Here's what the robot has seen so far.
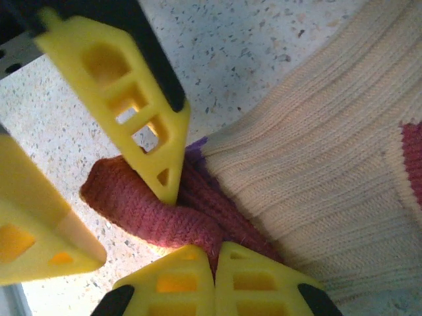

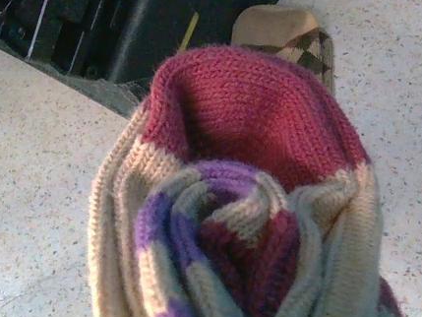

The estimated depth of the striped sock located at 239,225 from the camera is three inches.
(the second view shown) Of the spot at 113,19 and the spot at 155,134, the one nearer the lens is the spot at 155,134.
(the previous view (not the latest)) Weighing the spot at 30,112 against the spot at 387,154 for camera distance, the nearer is the spot at 387,154.
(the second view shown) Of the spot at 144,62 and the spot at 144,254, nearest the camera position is the spot at 144,254.
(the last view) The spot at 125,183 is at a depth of three inches.
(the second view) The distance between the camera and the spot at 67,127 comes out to fifteen inches.
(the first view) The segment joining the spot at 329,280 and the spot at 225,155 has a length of two inches.
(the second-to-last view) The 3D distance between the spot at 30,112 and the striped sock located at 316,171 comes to ten inches.
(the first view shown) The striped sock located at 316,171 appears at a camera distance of four inches.
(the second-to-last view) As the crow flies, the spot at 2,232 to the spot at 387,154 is five inches.
